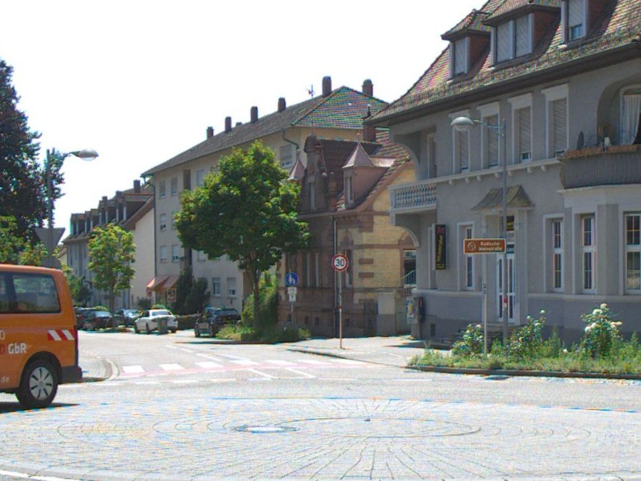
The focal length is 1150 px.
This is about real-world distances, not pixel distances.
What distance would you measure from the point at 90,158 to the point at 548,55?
46.7ft

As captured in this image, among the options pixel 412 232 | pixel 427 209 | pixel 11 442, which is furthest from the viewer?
pixel 412 232

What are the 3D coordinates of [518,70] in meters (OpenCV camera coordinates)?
(6.35, -5.20, 36.85)

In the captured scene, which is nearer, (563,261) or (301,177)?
(563,261)

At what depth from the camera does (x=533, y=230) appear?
36.4 metres

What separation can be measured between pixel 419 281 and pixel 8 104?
2205cm

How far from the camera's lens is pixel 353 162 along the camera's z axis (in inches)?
2116

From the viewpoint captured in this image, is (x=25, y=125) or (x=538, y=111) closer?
(x=538, y=111)

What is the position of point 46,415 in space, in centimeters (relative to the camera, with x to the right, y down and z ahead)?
(-342, 210, 1462)

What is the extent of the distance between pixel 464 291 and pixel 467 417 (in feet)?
84.9

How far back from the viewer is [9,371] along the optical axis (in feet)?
52.3

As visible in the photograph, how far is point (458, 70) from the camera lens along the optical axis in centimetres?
4284

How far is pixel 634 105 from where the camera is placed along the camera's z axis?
3324 centimetres

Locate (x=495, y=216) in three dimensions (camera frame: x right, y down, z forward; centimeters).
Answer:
(592, -79, 3860)

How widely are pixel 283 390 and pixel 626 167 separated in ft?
49.5

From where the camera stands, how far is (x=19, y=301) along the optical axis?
1625cm

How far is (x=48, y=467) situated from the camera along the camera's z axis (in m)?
9.62

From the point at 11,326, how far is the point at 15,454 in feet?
19.0

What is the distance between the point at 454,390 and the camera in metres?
20.6

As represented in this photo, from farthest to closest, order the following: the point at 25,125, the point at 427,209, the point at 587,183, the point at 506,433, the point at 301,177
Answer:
the point at 301,177
the point at 25,125
the point at 427,209
the point at 587,183
the point at 506,433

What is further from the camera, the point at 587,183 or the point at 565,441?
the point at 587,183

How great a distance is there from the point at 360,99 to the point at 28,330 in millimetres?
63403

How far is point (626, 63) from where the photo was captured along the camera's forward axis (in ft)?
105
